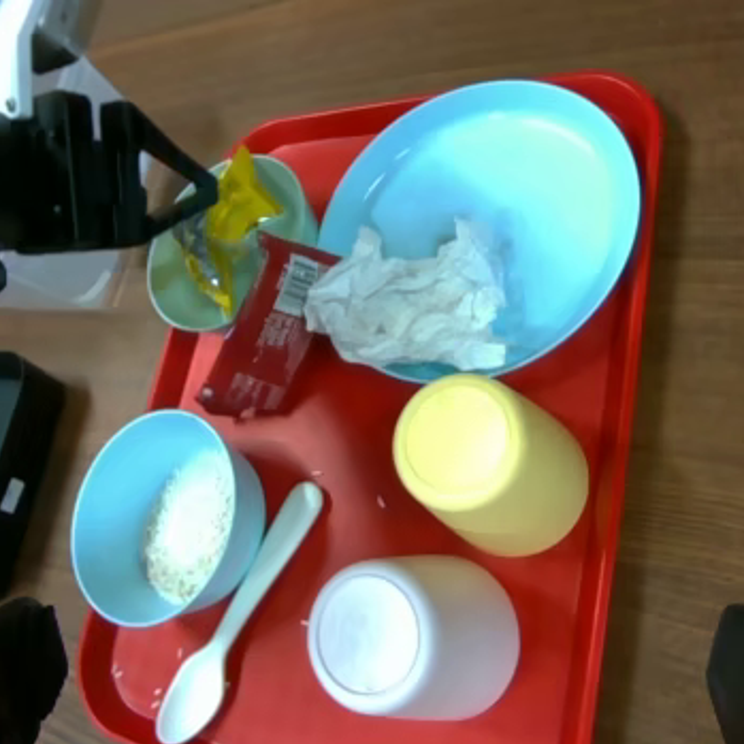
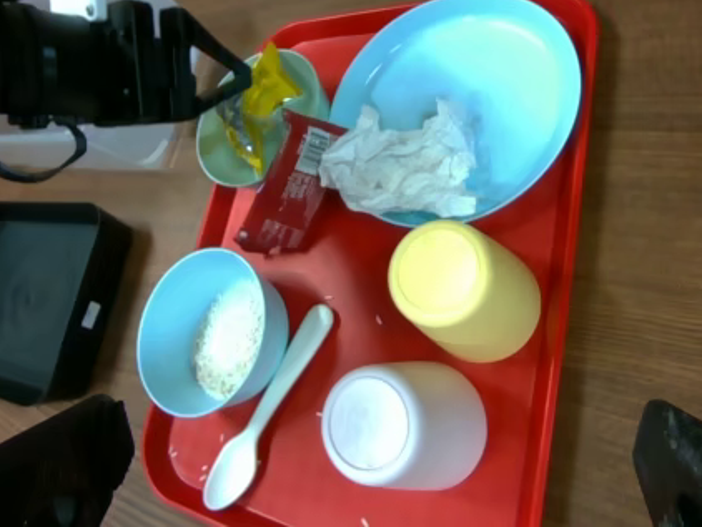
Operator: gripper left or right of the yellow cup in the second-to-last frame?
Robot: left
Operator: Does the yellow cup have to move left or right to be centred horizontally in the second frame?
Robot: left
